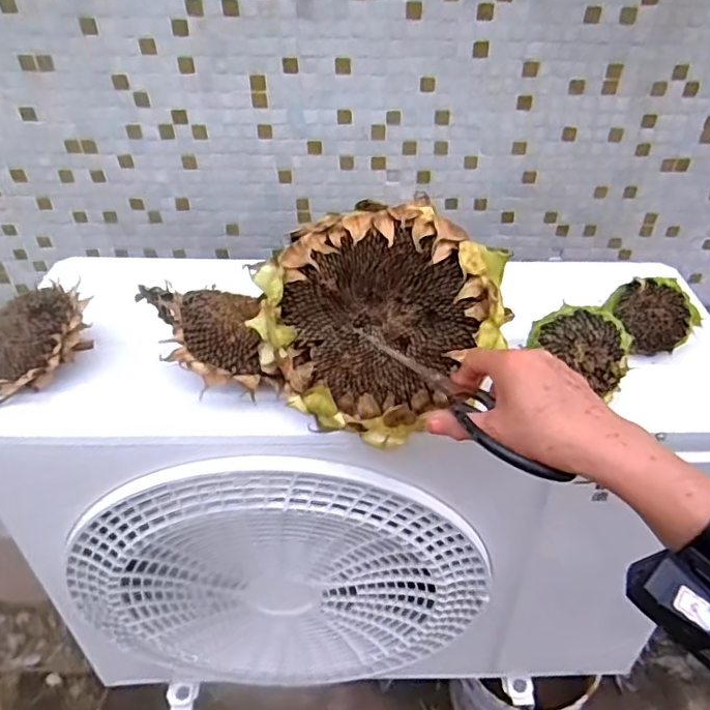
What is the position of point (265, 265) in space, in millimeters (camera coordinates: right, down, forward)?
(-83, -85, 572)

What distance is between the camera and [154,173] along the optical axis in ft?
2.76

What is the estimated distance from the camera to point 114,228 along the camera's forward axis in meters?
0.91

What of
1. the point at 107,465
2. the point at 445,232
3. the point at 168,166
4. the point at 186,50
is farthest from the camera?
the point at 168,166

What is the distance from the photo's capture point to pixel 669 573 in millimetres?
336

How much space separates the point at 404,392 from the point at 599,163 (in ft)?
1.62

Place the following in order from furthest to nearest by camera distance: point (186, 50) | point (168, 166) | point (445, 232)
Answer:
point (168, 166) > point (186, 50) > point (445, 232)

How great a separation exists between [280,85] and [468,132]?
25.2cm

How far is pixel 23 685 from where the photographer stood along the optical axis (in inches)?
58.57

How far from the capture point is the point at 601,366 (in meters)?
0.56

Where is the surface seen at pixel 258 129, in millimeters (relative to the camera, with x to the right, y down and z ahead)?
(-127, -298, 797)

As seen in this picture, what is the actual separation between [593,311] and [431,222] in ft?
0.59

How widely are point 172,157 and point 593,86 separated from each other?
56.1 centimetres

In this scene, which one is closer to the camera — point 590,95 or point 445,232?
point 445,232

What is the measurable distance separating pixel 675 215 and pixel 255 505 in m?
0.72

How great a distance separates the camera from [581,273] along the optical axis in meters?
0.80

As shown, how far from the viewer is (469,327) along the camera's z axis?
54.2 cm

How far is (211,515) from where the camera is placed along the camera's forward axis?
641mm

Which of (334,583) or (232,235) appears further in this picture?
(232,235)

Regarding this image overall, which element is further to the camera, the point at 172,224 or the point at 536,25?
the point at 172,224

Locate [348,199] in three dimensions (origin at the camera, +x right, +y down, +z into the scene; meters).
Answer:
(-0.009, -0.224, 0.864)

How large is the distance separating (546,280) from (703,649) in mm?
553

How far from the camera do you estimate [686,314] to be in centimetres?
60.9
